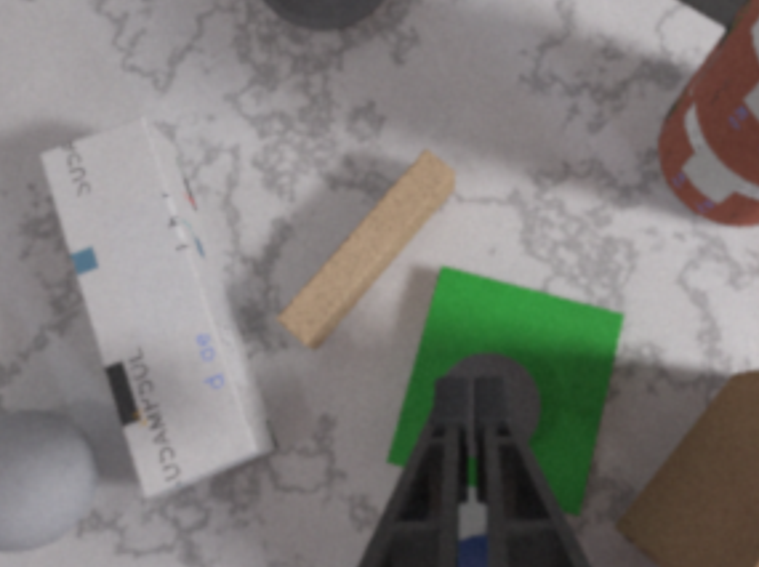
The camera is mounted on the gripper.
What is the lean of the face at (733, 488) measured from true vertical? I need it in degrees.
0
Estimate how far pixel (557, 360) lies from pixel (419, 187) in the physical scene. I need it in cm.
7
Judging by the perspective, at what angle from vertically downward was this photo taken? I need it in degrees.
10
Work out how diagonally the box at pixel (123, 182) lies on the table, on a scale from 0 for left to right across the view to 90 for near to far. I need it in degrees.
69
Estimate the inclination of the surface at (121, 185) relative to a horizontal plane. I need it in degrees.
0
